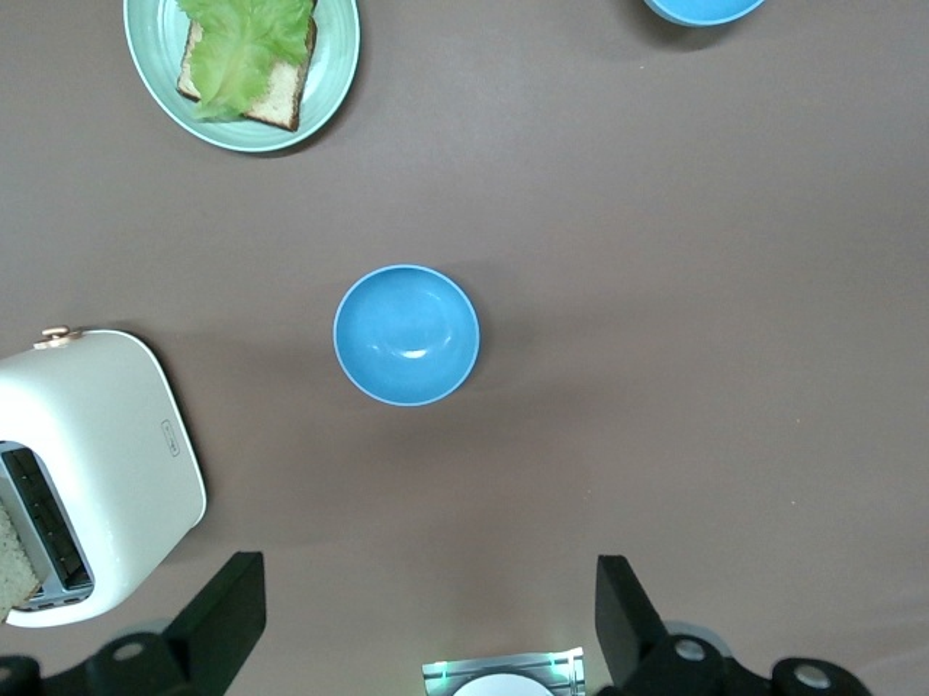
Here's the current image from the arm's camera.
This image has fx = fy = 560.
Prompt: Would a finger opening of 0.07 metres be too small for the blue bowl at 404,326? Return JSON.
Response: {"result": true}

Prompt: Versus the toaster at 102,482, is the blue bowl at 404,326 further right or further left in the image? Return JSON.
Response: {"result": "right"}

Prompt: Moving the green plate at 156,22 horizontally to reach the blue bowl at 404,326: right or left? Return JSON.
Response: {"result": "right"}

Prompt: Which way does the green plate at 156,22 have to go in the picture to reach the toaster at 102,482? Up or down? Return JSON.
Response: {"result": "down"}

Prompt: The blue bowl at 404,326 stays where it is. Does the green plate at 156,22 need to move up or down in the image to get there? Return JSON.
Response: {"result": "down"}

